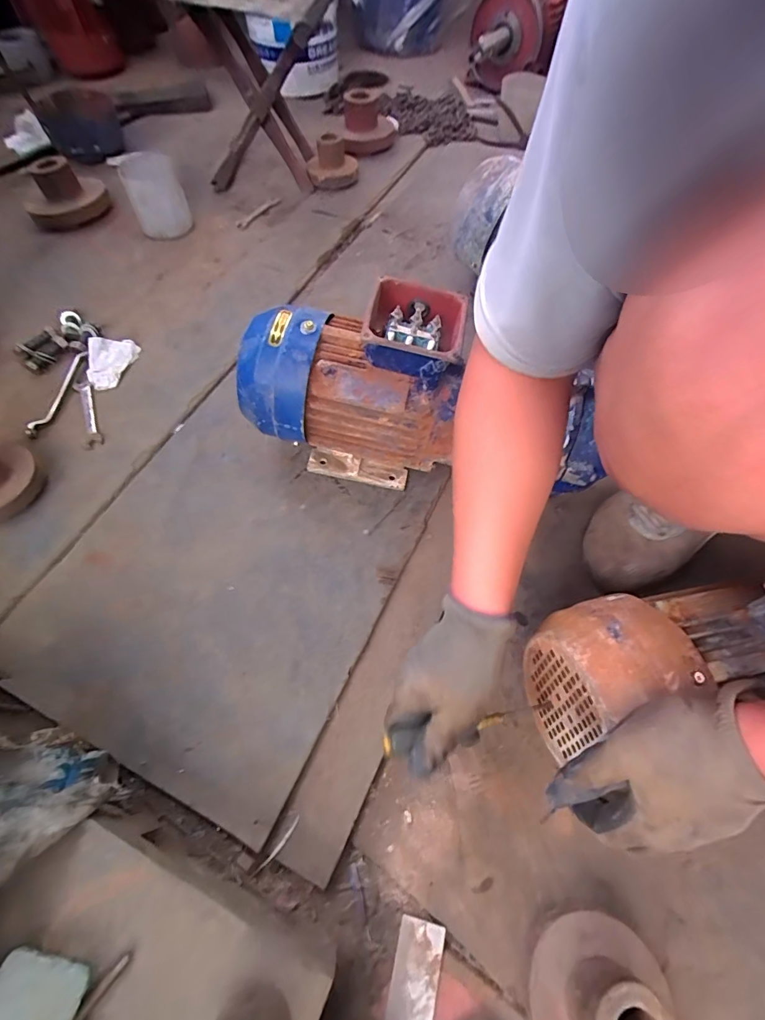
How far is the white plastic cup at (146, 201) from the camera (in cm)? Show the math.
Endpoints: (133, 152), (178, 239)
Physical size ≈ 20.9 cm
Apparent size = √((178 - 133)² + (239 - 152)²) = 98 px
Focal length ≈ 430 px
Depth = focal length · physical size / apparent size = 430 · 20.9 / 98 = 91.7 cm
